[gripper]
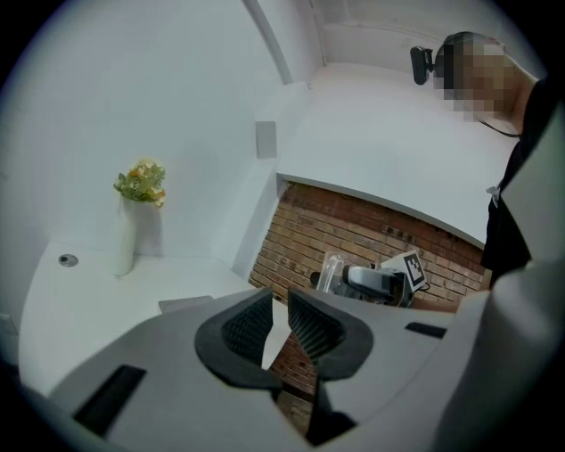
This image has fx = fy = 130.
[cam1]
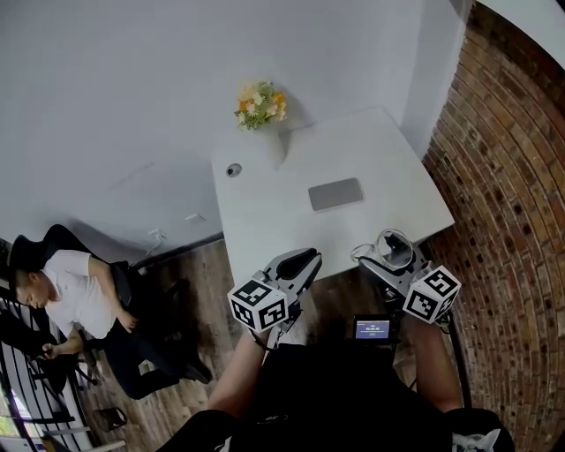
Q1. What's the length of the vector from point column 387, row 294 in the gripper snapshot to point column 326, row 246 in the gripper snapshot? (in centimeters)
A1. 62.9 cm.

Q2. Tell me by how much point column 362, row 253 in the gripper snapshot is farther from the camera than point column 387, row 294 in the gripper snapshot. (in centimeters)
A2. 54.1 cm.

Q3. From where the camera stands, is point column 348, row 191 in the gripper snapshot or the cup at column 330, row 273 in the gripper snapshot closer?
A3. The cup at column 330, row 273 in the gripper snapshot.

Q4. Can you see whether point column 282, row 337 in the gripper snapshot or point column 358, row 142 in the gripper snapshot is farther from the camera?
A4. Point column 358, row 142 in the gripper snapshot.

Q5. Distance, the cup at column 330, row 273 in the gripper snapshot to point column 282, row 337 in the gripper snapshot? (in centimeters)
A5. 36.6 cm.

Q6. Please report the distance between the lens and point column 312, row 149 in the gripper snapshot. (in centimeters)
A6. 74.9 cm.

